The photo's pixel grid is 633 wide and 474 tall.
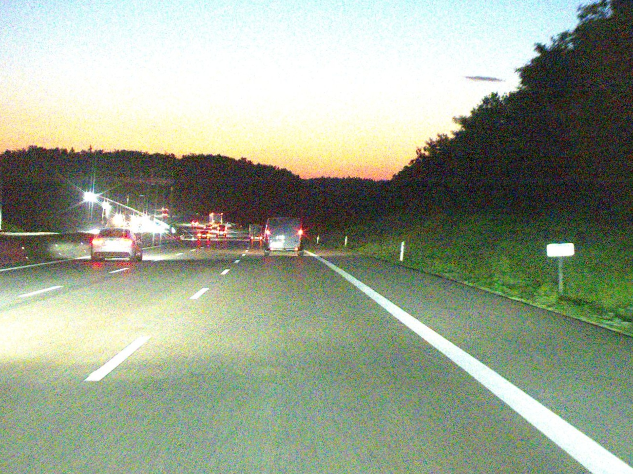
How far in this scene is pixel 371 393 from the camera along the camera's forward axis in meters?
15.3

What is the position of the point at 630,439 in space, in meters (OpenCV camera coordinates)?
(2.31, 1.48, 12.29)

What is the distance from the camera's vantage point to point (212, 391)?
600 inches

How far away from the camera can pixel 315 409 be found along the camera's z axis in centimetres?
1374

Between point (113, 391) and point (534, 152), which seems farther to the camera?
point (534, 152)

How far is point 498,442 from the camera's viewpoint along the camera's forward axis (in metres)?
12.0

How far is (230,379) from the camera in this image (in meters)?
16.4

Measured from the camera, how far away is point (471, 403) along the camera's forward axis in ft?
47.8

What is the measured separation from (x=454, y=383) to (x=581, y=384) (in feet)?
4.18

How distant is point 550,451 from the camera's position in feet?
37.7

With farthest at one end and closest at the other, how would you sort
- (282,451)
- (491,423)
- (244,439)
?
(491,423) > (244,439) > (282,451)

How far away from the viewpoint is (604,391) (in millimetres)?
15827

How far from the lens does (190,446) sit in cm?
1142

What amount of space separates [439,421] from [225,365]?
5104 mm

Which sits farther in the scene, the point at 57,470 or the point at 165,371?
the point at 165,371

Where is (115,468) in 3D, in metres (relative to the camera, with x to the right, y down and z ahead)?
(-1.25, 1.44, 10.40)

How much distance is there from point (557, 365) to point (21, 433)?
27.0 ft

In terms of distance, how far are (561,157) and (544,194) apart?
3.99 meters

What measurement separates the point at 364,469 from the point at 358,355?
8.97 metres

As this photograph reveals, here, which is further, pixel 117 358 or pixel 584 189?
pixel 584 189

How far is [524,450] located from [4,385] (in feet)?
19.3

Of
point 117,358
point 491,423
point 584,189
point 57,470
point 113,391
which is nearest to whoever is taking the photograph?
point 57,470

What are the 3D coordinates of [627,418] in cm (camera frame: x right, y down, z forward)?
(255, 147, 1366)
